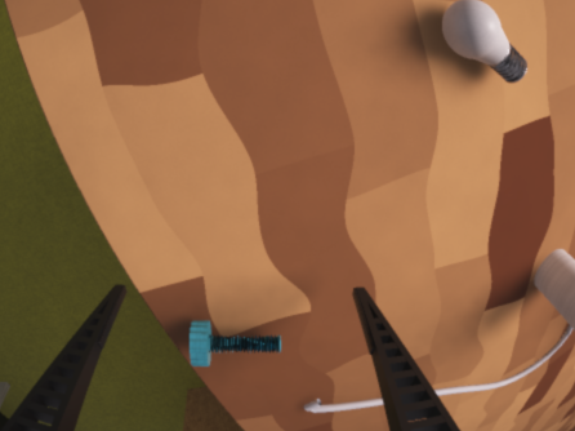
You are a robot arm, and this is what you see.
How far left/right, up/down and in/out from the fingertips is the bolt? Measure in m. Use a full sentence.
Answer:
Relative to the gripper's fingertips, the bolt is positioned 0.01 m to the left, 0.04 m down and 0.00 m forward.
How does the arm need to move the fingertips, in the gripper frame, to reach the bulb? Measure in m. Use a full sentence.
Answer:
To land the fingertips on the bulb, translate the gripper 0.09 m to the right, 0.11 m up and 0.00 m forward.
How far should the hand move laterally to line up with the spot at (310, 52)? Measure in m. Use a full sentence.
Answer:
With respect to the gripper tips, the lateral displacement of the spot at (310, 52) is 0.03 m to the right.
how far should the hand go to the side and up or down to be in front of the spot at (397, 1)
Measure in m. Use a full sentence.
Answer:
Aiming the tool tip at the spot at (397, 1) without moving forward requires 0.06 m to the right and 0.12 m up.
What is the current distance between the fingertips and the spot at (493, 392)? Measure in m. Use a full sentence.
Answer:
Measured at the fingertips, my distance to the spot at (493, 392) is 0.31 m.
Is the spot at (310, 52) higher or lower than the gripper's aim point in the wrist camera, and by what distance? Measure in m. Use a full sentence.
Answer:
In the gripper frame, the vertical correction needed to align with the spot at (310, 52) is 0.09 m up.
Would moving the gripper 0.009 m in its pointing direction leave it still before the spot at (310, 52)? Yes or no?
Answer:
yes
